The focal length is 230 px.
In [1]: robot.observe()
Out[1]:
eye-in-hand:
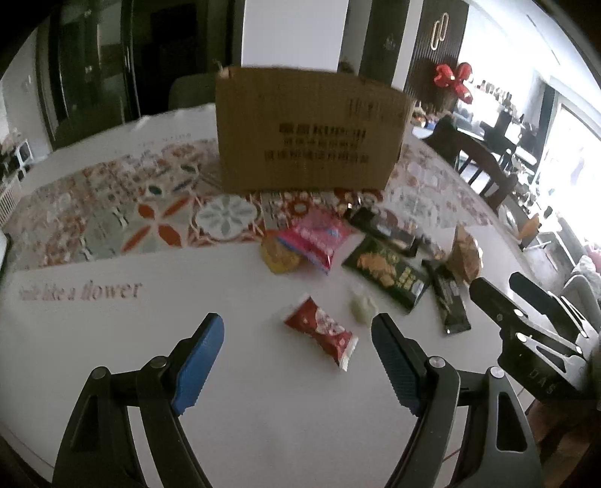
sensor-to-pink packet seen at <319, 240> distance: 0.218 m
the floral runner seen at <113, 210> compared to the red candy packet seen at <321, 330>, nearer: the red candy packet
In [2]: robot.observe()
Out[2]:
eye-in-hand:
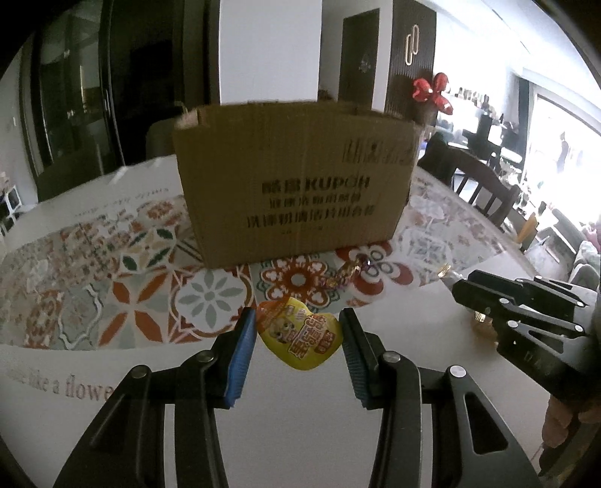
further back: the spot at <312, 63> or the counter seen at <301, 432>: the spot at <312, 63>
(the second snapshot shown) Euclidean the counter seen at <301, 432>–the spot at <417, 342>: 0.128 m
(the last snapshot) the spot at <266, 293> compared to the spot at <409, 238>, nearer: the spot at <266, 293>
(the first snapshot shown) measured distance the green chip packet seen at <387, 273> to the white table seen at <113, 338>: 0.272 m
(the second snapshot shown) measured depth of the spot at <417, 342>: 0.180 m
